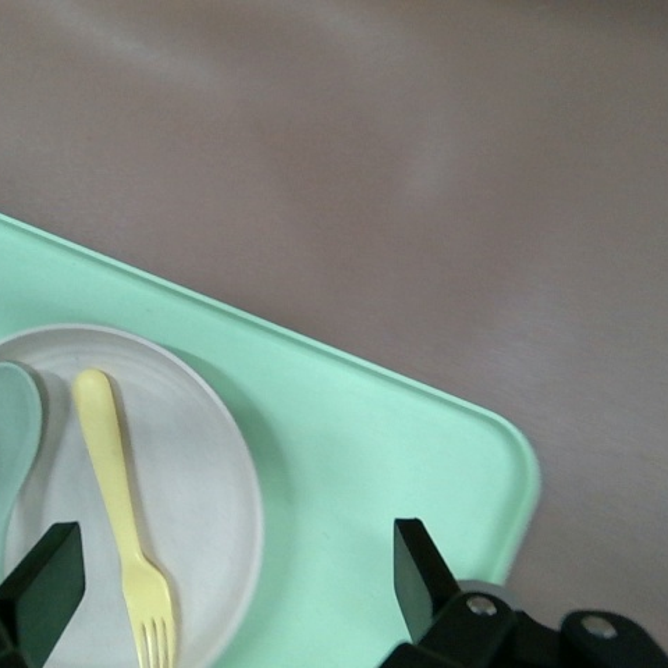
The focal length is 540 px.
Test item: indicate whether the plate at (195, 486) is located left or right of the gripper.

left

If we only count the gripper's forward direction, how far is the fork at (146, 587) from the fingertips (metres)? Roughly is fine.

about 0.11 m

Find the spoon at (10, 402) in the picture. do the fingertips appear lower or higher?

lower

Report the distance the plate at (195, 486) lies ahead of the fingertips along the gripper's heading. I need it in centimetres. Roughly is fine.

about 12 cm

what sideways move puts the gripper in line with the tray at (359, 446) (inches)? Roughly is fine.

2 in right

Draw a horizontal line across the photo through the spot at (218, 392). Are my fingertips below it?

yes

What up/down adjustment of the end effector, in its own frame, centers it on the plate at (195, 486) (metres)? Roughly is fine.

0.03 m down

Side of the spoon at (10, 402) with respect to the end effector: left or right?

left

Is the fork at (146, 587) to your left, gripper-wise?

yes

